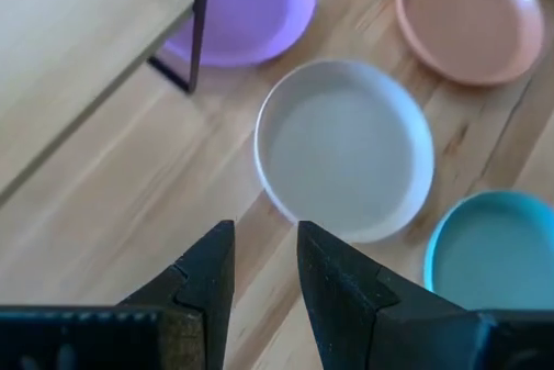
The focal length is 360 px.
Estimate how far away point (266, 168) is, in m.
0.351
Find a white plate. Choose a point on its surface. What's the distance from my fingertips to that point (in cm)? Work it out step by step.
Where the fingertips would meet: pixel (271, 237), depth ≈ 11.0 cm
White plate: pixel (343, 143), depth ≈ 37.1 cm
Ahead = object depth − fingertip depth = 37.1 − 11.0 = 26.1 cm
Right of the fingertips ≈ 10.0 cm
Down from the fingertips ≈ -5.3 cm
Distance = √(ahead² + right² + down²) = √(26.1² + 10.0² + (-5.3)²) = 28.4 cm
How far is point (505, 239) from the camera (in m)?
0.379
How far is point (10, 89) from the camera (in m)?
0.184
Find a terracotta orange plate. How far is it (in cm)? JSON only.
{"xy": [471, 14], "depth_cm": 43.8}
